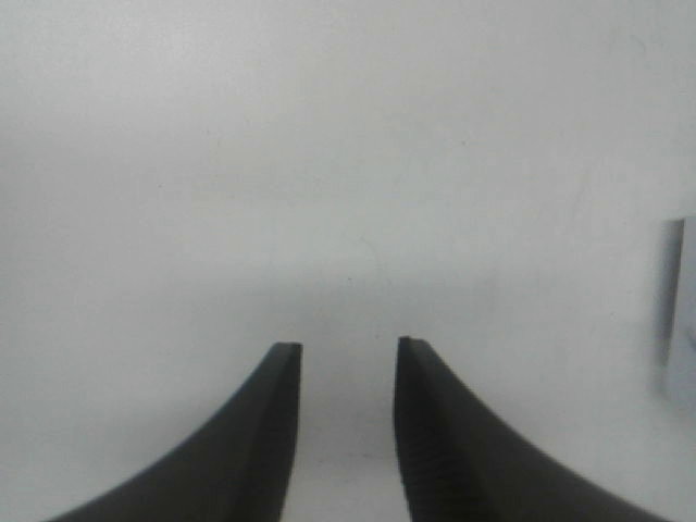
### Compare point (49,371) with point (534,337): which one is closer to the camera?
point (49,371)

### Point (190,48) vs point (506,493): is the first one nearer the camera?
no

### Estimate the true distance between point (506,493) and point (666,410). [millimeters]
approximately 296 mm

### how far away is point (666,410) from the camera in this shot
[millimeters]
approximately 306 mm

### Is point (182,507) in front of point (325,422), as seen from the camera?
yes

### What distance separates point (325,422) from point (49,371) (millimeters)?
approximately 125 mm

